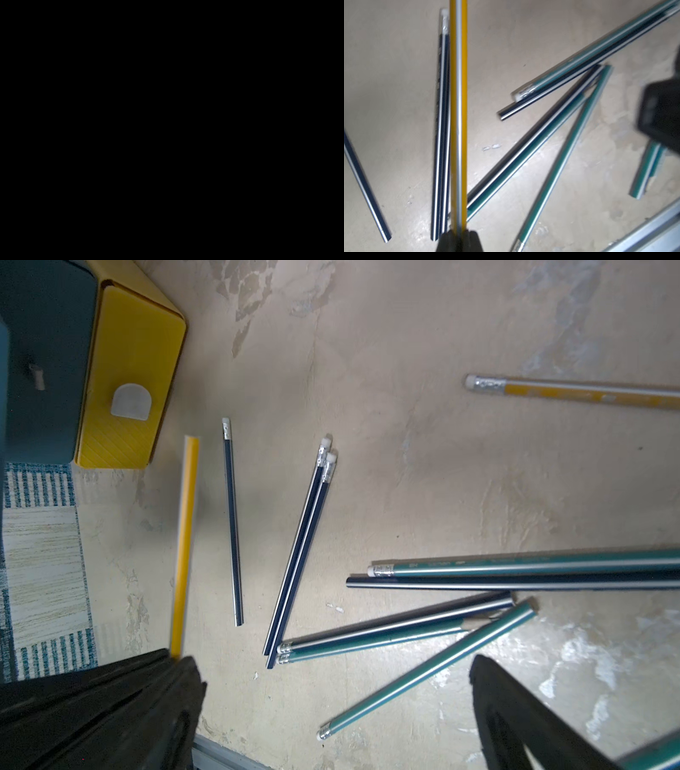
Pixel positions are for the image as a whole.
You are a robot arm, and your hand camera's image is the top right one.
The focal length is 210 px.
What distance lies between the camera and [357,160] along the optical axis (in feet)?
0.499

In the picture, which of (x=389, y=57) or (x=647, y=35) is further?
(x=647, y=35)

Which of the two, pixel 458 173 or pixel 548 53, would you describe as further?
pixel 548 53

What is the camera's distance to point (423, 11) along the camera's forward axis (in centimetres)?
15.8

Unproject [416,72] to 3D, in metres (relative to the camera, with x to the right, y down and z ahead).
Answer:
(-0.078, -0.042, 0.161)

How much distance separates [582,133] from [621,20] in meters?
0.099

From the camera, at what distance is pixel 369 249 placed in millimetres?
163

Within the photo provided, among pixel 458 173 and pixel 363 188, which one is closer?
pixel 458 173

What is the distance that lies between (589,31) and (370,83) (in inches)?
7.55

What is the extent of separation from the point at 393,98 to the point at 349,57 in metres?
0.044

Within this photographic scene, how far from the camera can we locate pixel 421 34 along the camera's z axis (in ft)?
0.521

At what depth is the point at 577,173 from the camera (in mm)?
218

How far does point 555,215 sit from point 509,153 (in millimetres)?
73

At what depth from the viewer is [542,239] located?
0.214 m

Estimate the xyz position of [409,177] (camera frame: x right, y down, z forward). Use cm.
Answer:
(-8.8, 4.2, 16.8)

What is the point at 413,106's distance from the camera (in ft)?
0.534

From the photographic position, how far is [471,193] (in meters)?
0.187

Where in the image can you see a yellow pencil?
[458,86]
